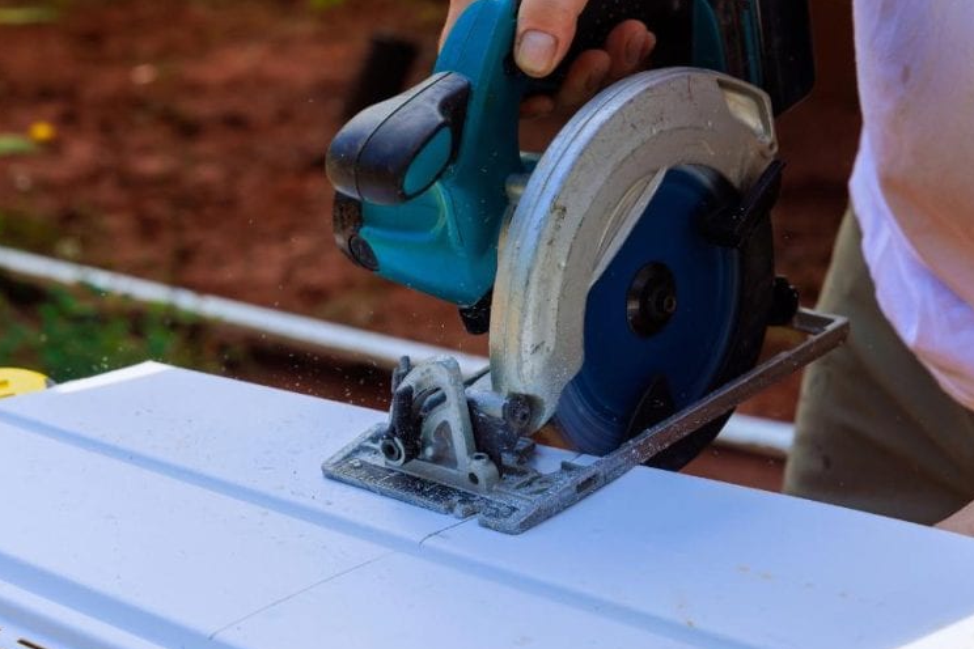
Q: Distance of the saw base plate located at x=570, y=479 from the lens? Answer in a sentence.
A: The distance from the camera to the saw base plate located at x=570, y=479 is 1.05 m.
